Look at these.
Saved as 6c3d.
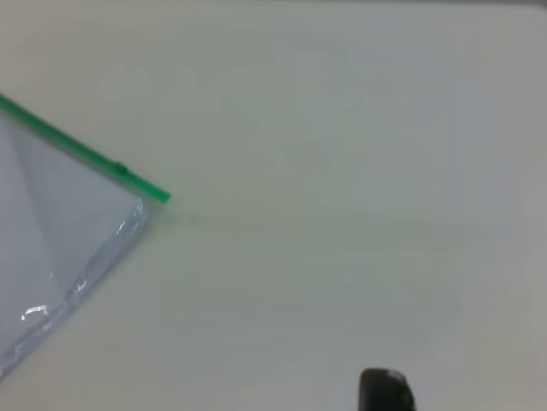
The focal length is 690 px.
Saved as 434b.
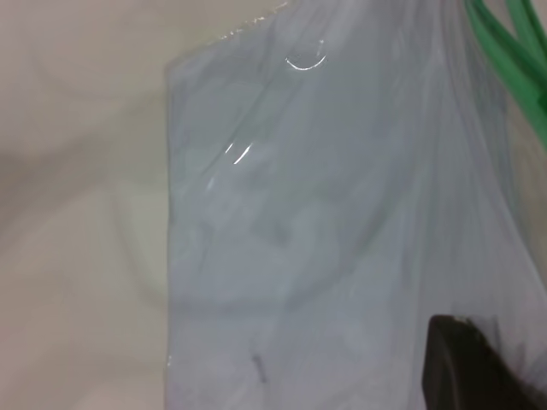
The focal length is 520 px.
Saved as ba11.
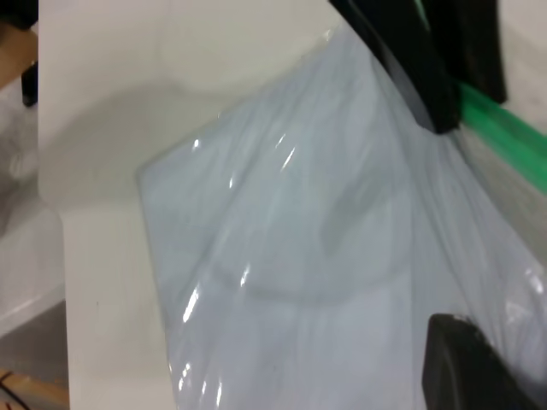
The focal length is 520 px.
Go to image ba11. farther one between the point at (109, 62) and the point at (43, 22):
the point at (43, 22)
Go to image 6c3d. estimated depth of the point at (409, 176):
60.8cm
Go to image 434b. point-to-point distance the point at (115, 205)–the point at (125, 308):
7.8cm
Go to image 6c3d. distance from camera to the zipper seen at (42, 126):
63.8cm
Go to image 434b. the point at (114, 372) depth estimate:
28.3cm
